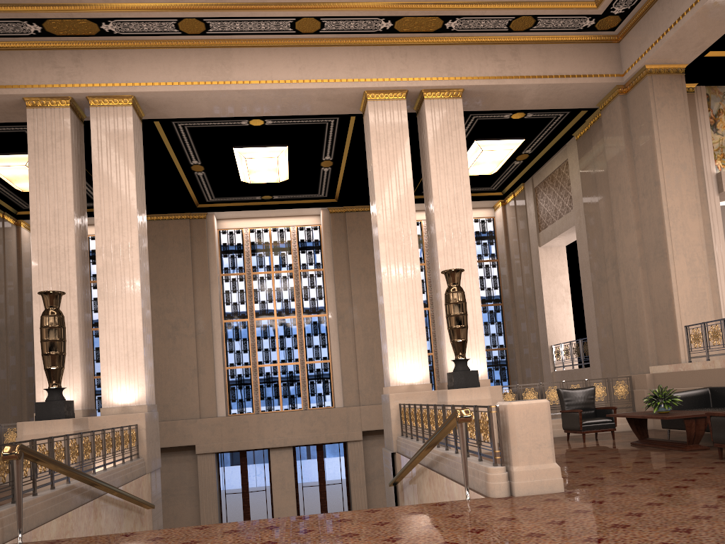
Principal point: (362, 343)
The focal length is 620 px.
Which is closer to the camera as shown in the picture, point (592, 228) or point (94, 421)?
point (94, 421)

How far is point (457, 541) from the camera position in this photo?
13.0 feet

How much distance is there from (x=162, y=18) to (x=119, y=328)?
5037mm

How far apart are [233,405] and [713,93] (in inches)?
531

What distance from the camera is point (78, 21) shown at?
9935 mm

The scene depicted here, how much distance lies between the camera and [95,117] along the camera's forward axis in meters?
10.6

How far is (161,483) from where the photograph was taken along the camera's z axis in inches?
664

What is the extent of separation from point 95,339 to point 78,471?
12.1 m

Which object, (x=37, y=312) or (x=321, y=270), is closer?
(x=37, y=312)

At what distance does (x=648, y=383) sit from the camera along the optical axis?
35.9 ft

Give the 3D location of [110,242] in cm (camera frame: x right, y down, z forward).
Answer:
(-420, -169, 1042)

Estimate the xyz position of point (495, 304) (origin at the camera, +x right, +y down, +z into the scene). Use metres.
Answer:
(3.99, -1.16, 18.67)

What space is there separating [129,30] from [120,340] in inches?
201

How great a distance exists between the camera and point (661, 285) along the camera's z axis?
11.0 m

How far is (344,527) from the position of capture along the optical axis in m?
4.64

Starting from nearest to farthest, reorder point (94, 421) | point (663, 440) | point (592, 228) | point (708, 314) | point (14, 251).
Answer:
point (663, 440) → point (94, 421) → point (708, 314) → point (592, 228) → point (14, 251)

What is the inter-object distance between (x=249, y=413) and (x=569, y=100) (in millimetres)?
11266

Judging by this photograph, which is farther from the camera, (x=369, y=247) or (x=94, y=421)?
(x=369, y=247)

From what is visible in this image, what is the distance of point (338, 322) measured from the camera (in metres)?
17.5

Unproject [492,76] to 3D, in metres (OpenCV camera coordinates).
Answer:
(2.34, -4.82, 11.23)

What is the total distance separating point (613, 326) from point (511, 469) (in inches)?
325

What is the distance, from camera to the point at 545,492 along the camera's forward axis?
539cm

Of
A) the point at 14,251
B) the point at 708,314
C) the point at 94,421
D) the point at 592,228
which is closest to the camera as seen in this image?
the point at 94,421
